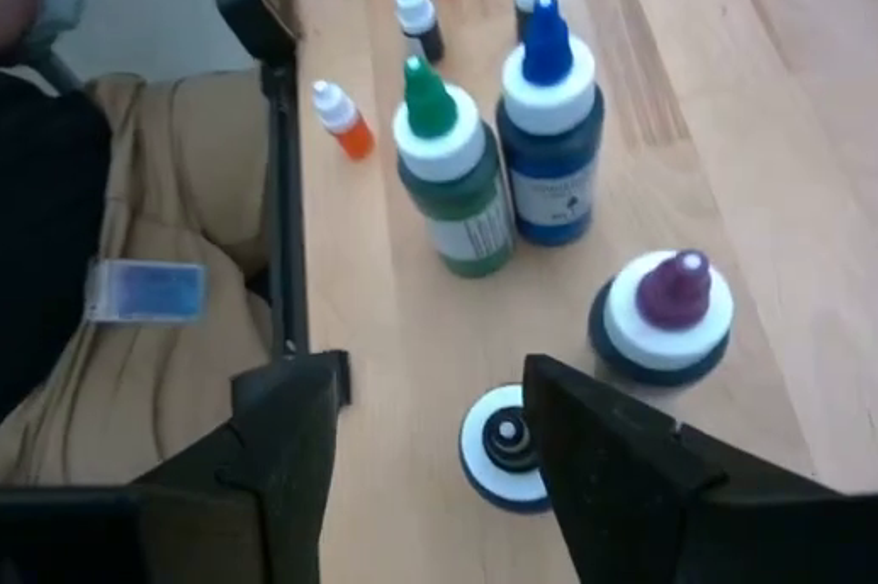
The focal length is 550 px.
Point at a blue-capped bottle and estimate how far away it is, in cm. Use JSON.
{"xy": [549, 119], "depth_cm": 16.6}
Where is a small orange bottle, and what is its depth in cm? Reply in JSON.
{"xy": [340, 117], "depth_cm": 26.2}
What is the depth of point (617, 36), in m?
0.269
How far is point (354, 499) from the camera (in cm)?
23.2
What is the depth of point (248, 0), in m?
0.291
